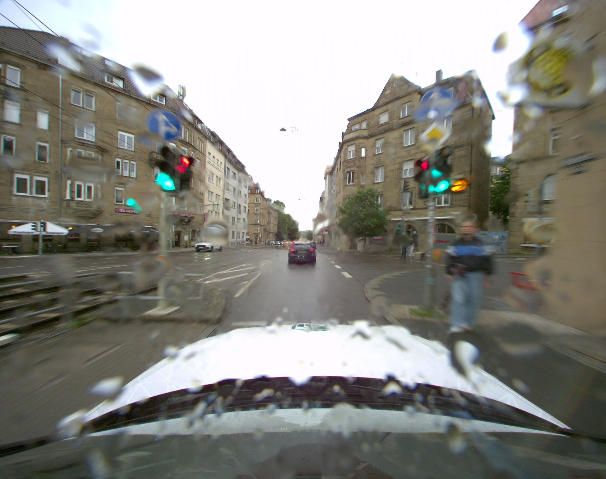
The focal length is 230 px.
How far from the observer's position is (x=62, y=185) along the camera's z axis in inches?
947

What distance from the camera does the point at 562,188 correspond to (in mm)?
3713

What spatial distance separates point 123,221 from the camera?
91.3ft

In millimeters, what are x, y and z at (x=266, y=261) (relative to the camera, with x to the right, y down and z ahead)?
(-2908, 1610, 16026)

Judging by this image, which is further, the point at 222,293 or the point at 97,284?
the point at 97,284

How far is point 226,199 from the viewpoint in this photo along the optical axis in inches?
1972

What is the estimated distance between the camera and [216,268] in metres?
11.8

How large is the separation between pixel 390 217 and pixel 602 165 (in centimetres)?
2431

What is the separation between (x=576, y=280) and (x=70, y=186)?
36.1 meters

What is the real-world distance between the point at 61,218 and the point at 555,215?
120 feet

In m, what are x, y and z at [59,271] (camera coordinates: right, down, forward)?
(-10.94, 1.43, 9.99)

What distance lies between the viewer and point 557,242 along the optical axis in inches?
148

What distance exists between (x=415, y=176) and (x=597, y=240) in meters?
2.72

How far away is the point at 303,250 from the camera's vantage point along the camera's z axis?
13791 mm

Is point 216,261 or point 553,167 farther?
point 216,261

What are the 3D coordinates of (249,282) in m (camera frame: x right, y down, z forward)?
(-2.03, 1.54, 7.95)

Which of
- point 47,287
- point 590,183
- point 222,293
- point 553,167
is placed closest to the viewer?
point 590,183

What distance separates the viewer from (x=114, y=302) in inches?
227

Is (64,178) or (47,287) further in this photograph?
(64,178)

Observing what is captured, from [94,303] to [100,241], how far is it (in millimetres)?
28508

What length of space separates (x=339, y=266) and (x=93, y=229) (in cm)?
2600

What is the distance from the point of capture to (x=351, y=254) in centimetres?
2317

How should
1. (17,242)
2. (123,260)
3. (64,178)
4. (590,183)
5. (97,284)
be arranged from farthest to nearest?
(64,178)
(17,242)
(123,260)
(97,284)
(590,183)
